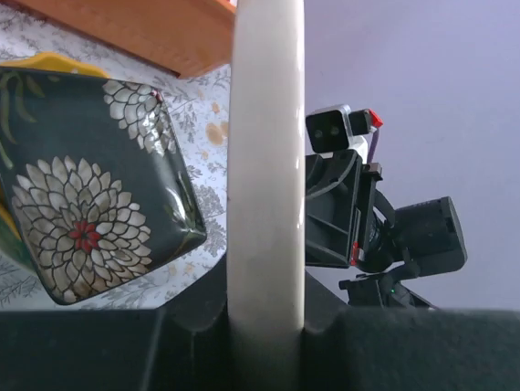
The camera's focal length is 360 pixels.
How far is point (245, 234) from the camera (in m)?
0.071
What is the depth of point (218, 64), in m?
0.507
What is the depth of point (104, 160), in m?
0.343
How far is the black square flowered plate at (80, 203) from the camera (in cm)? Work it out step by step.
Real span ≈ 19.3 cm
Edge pixels: (52, 72), (123, 285)
Span in the image = √((123 − 52)² + (285 − 72)²) = 225 px
Distance from the camera = focal length × real span ÷ span in the image = 360 × 19.3 ÷ 225 = 30.9 cm
